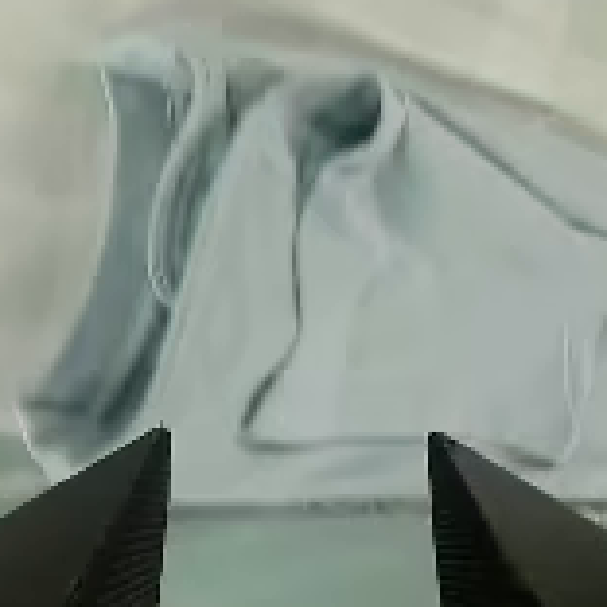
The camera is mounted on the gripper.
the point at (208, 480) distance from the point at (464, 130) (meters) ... 0.18
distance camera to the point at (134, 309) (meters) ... 0.34
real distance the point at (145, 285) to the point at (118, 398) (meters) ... 0.04
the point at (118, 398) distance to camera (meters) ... 0.34
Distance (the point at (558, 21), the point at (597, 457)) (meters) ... 0.21
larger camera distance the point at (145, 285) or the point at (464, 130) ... point at (464, 130)
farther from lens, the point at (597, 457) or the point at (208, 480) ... point at (597, 457)
